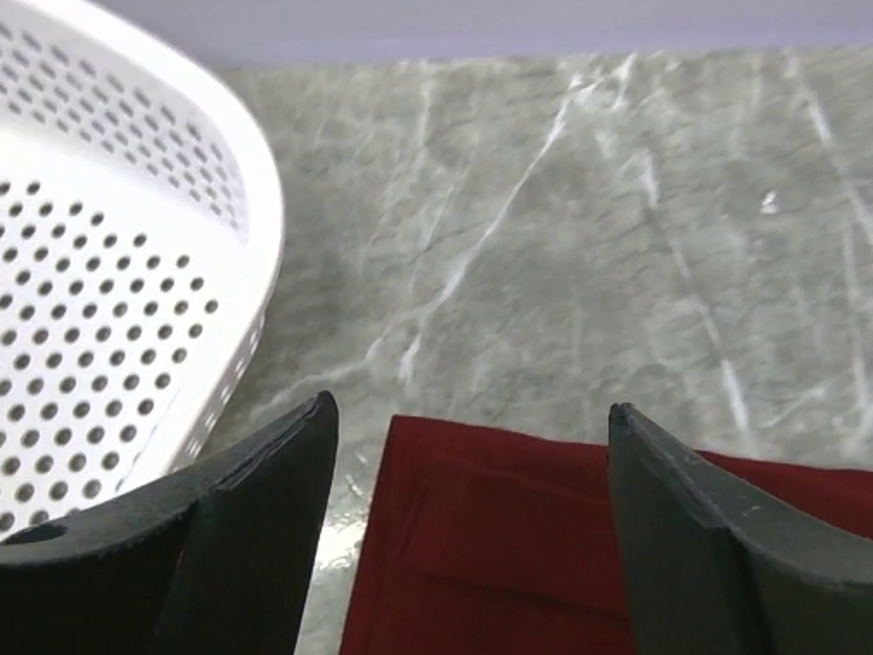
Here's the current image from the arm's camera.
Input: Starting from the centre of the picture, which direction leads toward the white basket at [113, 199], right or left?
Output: left
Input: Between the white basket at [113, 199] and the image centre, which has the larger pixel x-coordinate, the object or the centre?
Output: the centre
